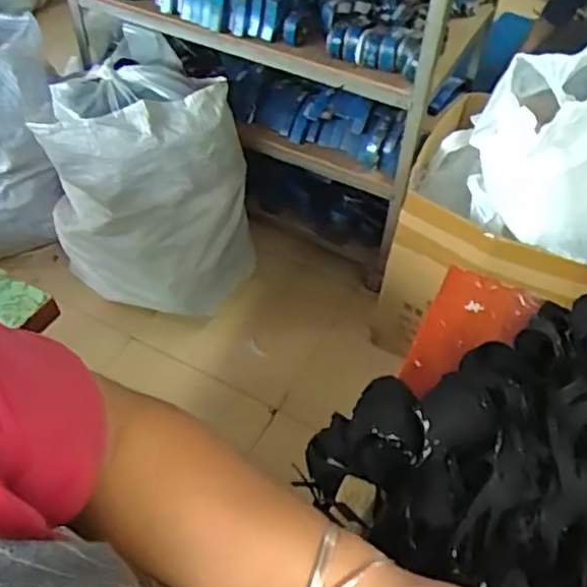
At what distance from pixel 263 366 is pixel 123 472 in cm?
139.4

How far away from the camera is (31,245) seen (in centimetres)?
190.9

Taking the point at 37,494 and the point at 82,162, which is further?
the point at 82,162

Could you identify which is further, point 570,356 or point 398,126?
point 398,126

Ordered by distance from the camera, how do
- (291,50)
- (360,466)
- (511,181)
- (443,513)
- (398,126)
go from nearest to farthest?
(443,513), (360,466), (511,181), (291,50), (398,126)

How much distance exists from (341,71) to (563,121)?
53.7 centimetres

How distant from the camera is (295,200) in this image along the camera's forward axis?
1.928 m

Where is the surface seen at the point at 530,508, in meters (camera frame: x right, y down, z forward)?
(0.177, 0.160, 0.477)

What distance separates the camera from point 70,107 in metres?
1.511

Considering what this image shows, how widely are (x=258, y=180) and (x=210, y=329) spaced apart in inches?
18.16

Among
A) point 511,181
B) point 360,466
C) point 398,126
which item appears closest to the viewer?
point 360,466

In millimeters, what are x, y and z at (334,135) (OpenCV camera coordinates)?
(113, -439, 1772)

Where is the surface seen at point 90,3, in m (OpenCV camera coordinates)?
(-0.509, -0.726, 1.594)

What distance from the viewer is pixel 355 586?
1.193ft

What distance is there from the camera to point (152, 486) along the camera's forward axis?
0.393 m

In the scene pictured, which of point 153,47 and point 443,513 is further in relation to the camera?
point 153,47

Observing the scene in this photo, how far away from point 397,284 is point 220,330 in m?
0.542

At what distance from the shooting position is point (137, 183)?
5.299 feet

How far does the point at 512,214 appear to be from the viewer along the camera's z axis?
1362 millimetres

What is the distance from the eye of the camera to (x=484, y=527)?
48.0cm

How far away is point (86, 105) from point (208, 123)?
29.5cm

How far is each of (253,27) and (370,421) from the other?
4.059ft

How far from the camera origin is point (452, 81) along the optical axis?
1932 mm
